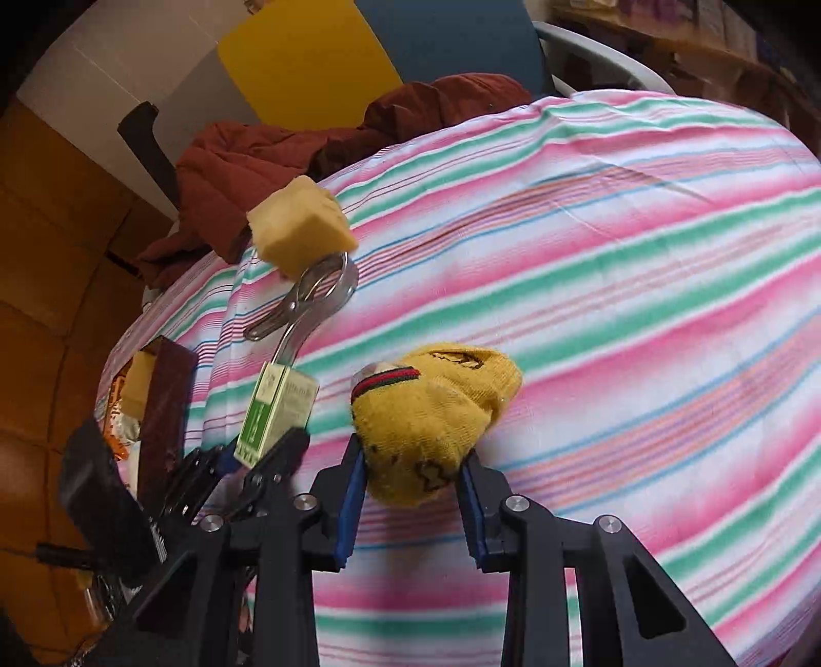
<question>Exceeds 0.02 m in width: the rolled yellow sock @ x=434, y=416? Write 1 for yes and 0 for no.</question>
<answer>1</answer>
